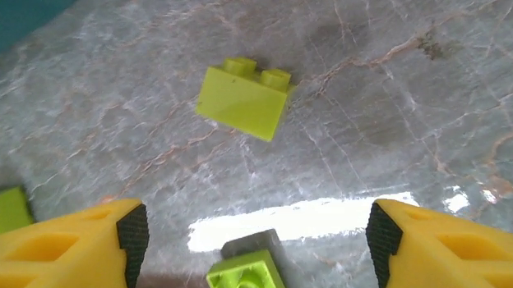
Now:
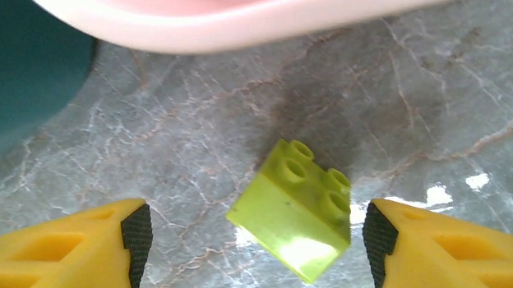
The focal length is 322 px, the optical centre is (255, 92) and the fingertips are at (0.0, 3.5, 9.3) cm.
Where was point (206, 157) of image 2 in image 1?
[180, 62]
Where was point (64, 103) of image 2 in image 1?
[61, 11]
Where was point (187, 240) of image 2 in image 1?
[155, 138]
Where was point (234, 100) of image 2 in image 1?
[207, 13]
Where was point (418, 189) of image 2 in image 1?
[345, 89]
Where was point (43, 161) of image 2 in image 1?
[35, 66]
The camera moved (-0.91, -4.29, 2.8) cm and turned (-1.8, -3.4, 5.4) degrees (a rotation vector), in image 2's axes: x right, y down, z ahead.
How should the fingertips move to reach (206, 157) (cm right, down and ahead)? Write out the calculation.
Same point in image 1: (180, 62)
Lens distortion: small
Without the rotation = (180, 62) rotated by (1.8, 3.4, -5.4) degrees = (197, 58)
Disparity in y = 58 - 157 = -99 px
Pixels from centre = 58 - 92 = -34 px
Depth = (focal length * move down - pixels from centre * move ahead) / disparity = (322 * (-4.29) - (-34) * 2.8) / (-99) = (-1381.38 - (-95.2)) / (-99) = -1286.18 / (-99) = 13.0 cm
Right of the camera = (x - centre x) * depth / focal length = (206 - 255) * 13.0 / 322 = -2.0 cm
Down from the camera = (y - centre y) * depth / focal length = (157 - 92) * 13.0 / 322 = 2.6 cm
From the fingertips = (right, down, depth) - fingertips = (-2.0, 2.6, 13.0) - (0.0, 3.5, 9.3) = (-2.0, -0.9, 3.7) cm
Between the fingers? no
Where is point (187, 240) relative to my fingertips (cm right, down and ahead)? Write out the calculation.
Same point in image 1: (155, 138)
Lens distortion: small
Without the rotation = (155, 138) rotated by (1.8, 3.4, -5.4) degrees = (180, 135)
Disparity in y = 135 - 240 = -105 px
Pixels from centre = 135 - 92 = 43 px
Depth = (focal length * move down - pixels from centre * move ahead) / disparity = (322 * (-4.29) - 43 * 2.8) / (-105) = (-1381.38 - 120.4) / (-105) = -1501.78 / (-105) = 14.3 cm
Right of the camera = (x - centre x) * depth / focal length = (187 - 255) * 14.3 / 322 = -3.0 cm
Down from the camera = (y - centre y) * depth / focal length = (240 - 92) * 14.3 / 322 = 6.6 cm
From the fingertips = (right, down, depth) - fingertips = (-3.0, 6.6, 14.3) - (0.0, 3.5, 9.3) = (-3.0, 3.1, 5.0) cm
Between the fingers? no
